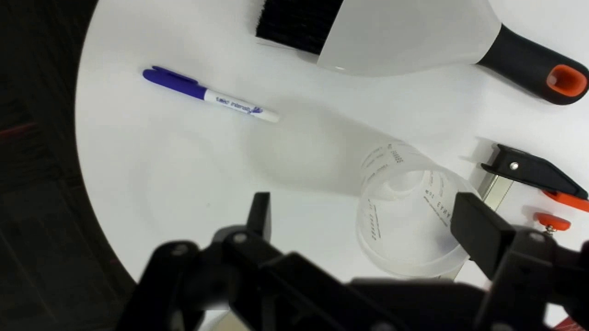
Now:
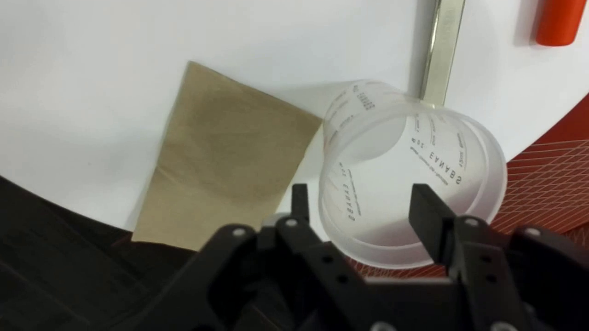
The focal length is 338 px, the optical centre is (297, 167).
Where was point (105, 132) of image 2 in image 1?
hidden
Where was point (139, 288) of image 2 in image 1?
[115, 305]
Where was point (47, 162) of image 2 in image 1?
hidden
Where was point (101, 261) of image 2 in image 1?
[93, 272]
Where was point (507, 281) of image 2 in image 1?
on the gripper
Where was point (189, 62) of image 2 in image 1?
hidden
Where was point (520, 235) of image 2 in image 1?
on the gripper
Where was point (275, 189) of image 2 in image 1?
out of view
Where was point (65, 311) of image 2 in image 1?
[38, 304]
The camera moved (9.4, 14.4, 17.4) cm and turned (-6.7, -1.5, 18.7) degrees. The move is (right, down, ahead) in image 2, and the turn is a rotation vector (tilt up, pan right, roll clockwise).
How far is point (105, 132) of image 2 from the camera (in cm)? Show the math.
Same point in image 1: hidden, so can't triangulate
Depth by eye: about 25.8 cm
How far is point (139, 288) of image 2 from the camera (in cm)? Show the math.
Same point in image 1: (115, 305)
Lens distortion: small
With the camera's turn undone = (115, 305) rotated by (6.7, 1.5, -18.7) degrees = (179, 306)
Disparity in x = 179 - 139 = 40 px
Pixels from centre = 179 - 297 = -118 px
Depth = (focal length * move right - pixels from centre * move ahead) / disparity = (338 * 9.4 - (-118) * 17.4) / 40 = (3177.2 - (-2053.2)) / 40 = 5230.4 / 40 = 130.8 cm
